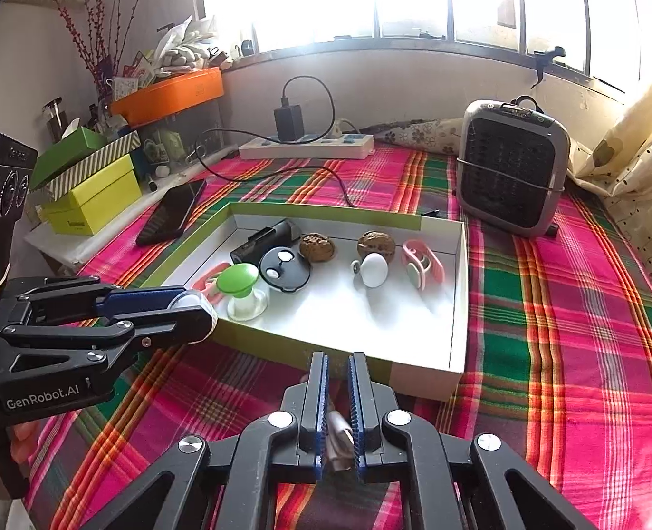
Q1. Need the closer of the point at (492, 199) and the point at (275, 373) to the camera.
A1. The point at (275, 373).

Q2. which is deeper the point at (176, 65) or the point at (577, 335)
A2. The point at (176, 65).

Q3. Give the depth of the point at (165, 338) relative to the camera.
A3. 11.7 centimetres.

